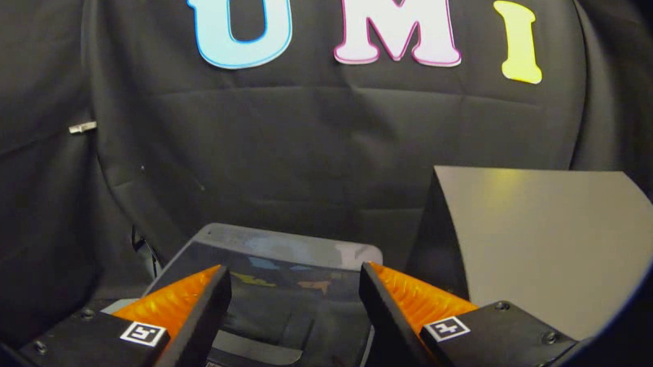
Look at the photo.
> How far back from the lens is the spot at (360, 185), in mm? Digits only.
777
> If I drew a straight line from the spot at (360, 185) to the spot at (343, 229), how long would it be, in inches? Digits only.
7.4
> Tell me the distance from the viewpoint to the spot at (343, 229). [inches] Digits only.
33.5
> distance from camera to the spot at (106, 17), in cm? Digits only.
52.7
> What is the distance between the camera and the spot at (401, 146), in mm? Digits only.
713
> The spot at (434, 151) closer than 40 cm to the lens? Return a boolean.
false
